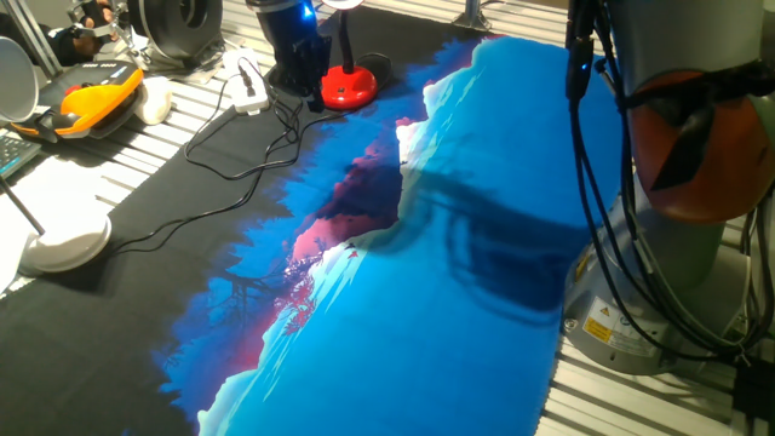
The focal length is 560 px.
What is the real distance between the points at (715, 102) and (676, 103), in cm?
2.9
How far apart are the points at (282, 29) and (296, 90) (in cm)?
8.6
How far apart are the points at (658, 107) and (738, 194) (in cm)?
10.1
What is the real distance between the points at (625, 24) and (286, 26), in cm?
41.1
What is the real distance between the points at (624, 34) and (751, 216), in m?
0.20
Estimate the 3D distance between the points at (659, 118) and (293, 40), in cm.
45.5
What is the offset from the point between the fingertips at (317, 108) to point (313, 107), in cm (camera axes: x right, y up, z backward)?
-0.4, -0.3, 2.3
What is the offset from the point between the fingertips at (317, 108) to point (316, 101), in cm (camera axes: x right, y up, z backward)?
0.1, 0.6, 2.6
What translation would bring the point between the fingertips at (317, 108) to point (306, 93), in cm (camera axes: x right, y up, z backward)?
-1.0, 1.3, 4.2
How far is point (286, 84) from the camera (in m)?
0.75
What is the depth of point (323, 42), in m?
0.80
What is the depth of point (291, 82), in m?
0.76
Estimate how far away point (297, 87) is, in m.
0.77
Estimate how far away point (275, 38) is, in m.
0.73
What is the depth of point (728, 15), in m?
0.44
